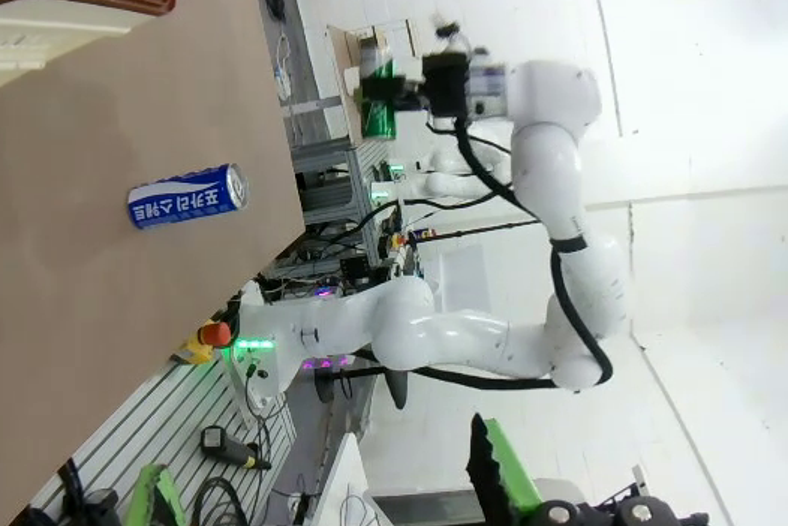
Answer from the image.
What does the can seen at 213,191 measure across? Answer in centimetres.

roughly 4.8 centimetres

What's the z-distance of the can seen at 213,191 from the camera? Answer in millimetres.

roughly 557 millimetres

